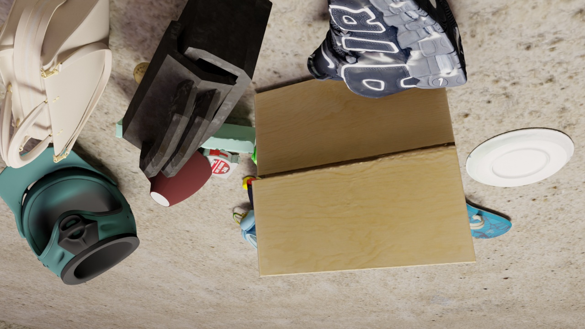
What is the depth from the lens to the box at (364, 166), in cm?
51.5
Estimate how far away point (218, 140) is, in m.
0.595
